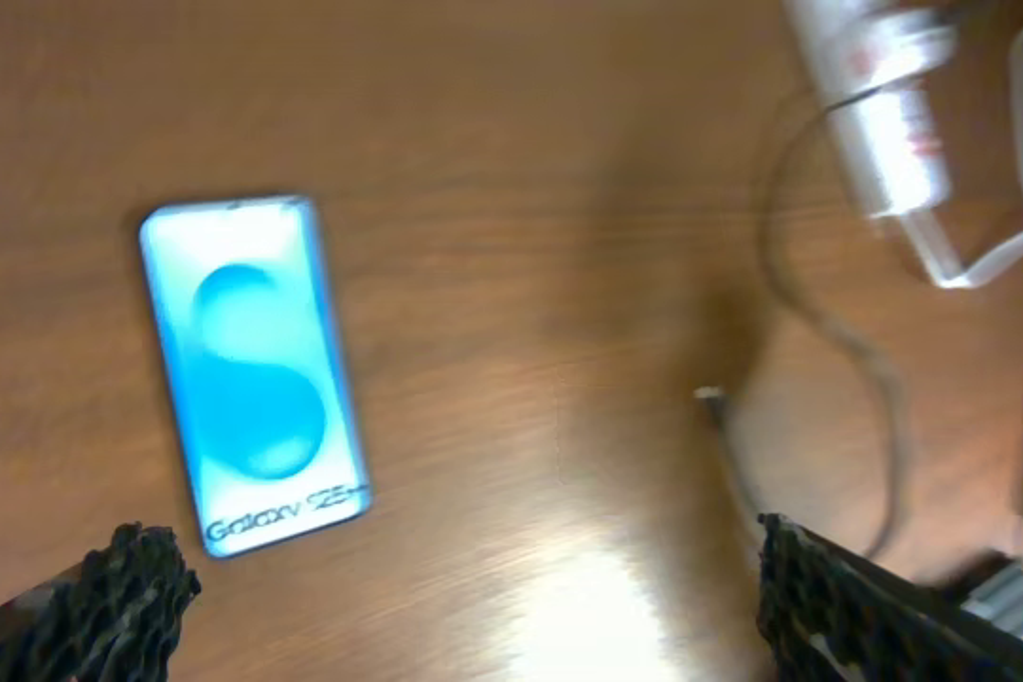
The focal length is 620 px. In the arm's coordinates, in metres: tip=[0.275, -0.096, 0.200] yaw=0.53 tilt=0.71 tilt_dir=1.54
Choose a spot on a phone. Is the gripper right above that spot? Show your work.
Phone: pixel (233, 256)
Where the gripper would land: (283, 464)
Error right in the image ≈ -0.027 m
Error up in the image ≈ 0.097 m
Image right, in the arm's axes = (cos(yaw), sin(yaw)) = (cos(0.53), sin(0.53)) = (0.863, 0.506)
Image up, in the arm's axes = (-sin(yaw), cos(yaw)) = (-0.506, 0.863)
Move = error right × image right + error up × image up = -0.027 × (0.863, 0.506) + 0.097 × (-0.506, 0.863) = (-0.072, 0.070) m
New position = tip + move = (0.275, -0.096) + (-0.072, 0.070) = (0.203, -0.026) m
Distance to move = √((-0.072)² + 0.070²) = 0.100 m
Lined up (within 0.02 m)? 0.100 ≥ 0.02, so no
